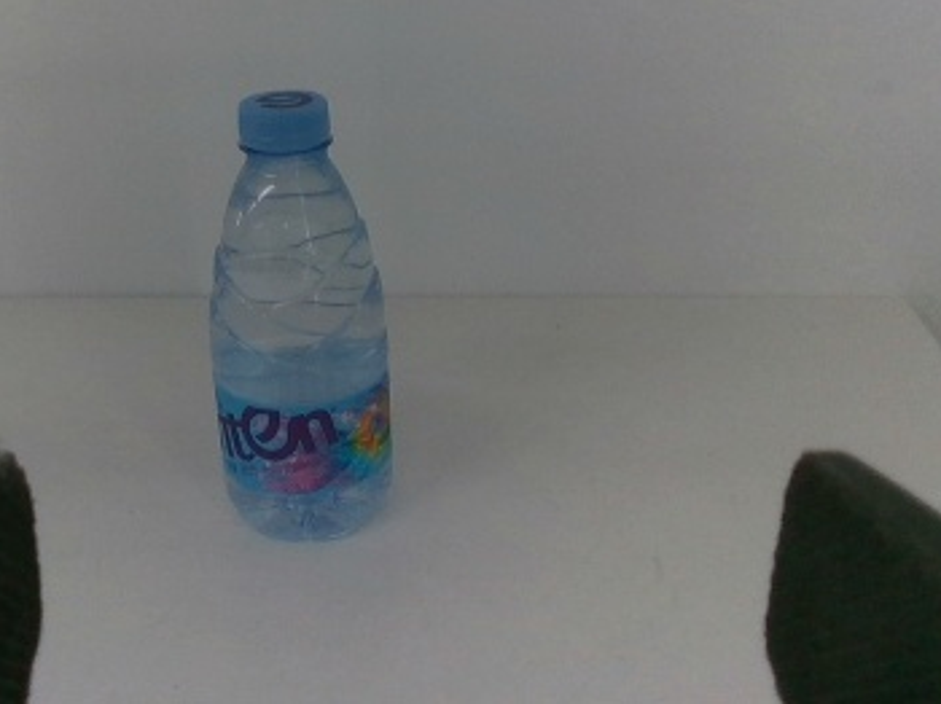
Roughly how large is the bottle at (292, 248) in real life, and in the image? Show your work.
Actual size ~ 16.6 cm
Edges: (284, 91), (309, 539)
Size in pixels = sqrt((309 - 284)**2 + (539 - 91)**2) = 449 px
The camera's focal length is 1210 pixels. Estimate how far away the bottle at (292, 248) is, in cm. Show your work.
Distance from the camera = focal length * actual size / size in pixels = 1210 * 16.6 / 449 = 44.7 cm
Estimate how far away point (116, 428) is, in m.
0.541
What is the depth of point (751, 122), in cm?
59.9
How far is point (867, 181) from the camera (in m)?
0.604
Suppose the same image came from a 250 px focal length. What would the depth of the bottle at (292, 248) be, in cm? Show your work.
Distance from the camera = focal length * actual size / size in pixels = 250 * 16.6 / 449 = 9.2 cm
